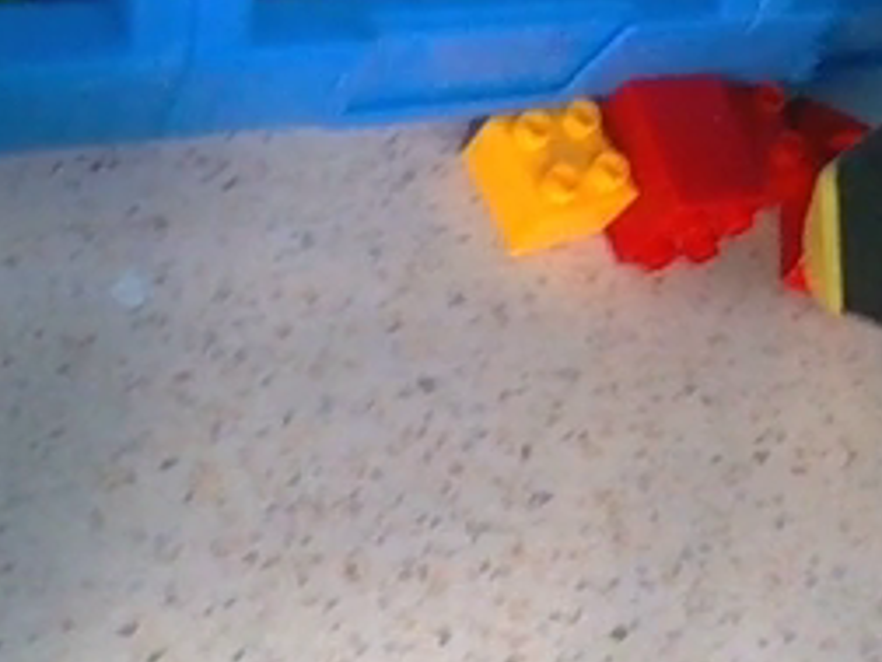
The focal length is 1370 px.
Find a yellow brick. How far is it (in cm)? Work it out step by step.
Pixel: (547, 166)
Edge pixels: (521, 114), (582, 236)
Apparent size = sqrt((582 - 521)^2 + (236 - 114)^2) = 136 px
Actual size ≈ 3.5 cm
Depth = focal length * actual size / apparent size = 1370 * 3.5 / 136 = 35.3 cm
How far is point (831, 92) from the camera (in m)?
0.420
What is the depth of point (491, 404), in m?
0.333
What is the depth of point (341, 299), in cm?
32.6
